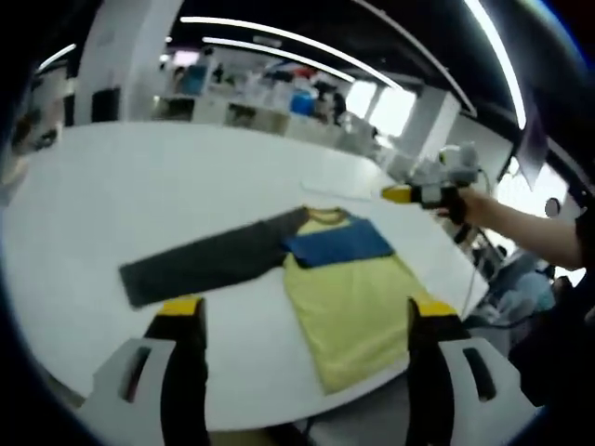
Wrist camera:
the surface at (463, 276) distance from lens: 56.1cm
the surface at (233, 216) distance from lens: 42.9cm
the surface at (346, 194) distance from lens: 73.1cm
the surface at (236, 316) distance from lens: 25.8cm
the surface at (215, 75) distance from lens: 458.6cm
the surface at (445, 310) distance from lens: 8.0cm
